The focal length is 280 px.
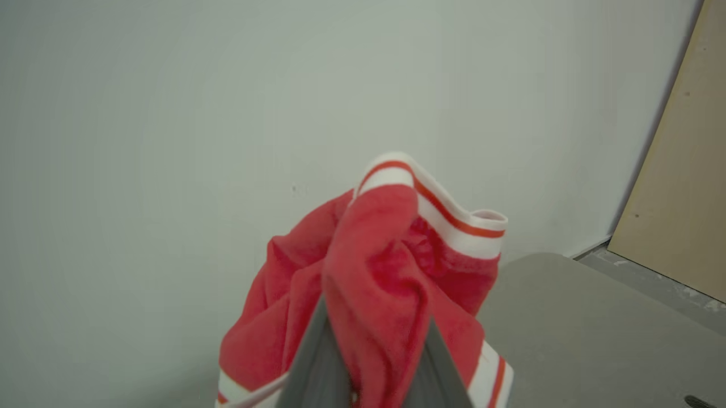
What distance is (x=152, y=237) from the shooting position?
41.6cm

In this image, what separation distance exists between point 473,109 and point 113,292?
2.415ft

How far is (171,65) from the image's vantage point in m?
0.348

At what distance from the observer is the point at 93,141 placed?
13.45 inches

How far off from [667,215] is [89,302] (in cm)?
185.2

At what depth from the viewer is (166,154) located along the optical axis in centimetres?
38.3

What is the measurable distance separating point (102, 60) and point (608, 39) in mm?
1092

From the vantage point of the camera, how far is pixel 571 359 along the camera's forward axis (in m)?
0.420

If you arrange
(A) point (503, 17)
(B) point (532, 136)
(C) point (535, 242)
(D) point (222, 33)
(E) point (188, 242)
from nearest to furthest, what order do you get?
(D) point (222, 33) → (E) point (188, 242) → (A) point (503, 17) → (B) point (532, 136) → (C) point (535, 242)

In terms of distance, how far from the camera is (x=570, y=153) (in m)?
0.848

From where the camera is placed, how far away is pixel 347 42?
1.414 ft

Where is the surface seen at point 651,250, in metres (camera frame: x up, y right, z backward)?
(-0.246, 1.309, -1.193)

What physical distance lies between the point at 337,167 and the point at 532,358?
442 mm

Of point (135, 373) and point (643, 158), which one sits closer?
point (135, 373)

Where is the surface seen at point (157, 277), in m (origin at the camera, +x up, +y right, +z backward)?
(-0.132, -0.329, -0.441)

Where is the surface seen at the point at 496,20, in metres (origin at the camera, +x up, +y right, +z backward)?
(0.345, 0.265, -0.538)

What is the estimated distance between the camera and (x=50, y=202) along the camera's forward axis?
13.53 inches

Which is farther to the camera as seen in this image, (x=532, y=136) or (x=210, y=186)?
(x=532, y=136)

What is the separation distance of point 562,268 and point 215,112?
781 millimetres

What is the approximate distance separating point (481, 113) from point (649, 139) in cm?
104.2

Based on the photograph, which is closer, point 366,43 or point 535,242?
point 366,43

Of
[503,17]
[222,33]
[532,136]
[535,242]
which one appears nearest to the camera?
[222,33]

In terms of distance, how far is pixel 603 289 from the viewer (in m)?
0.577
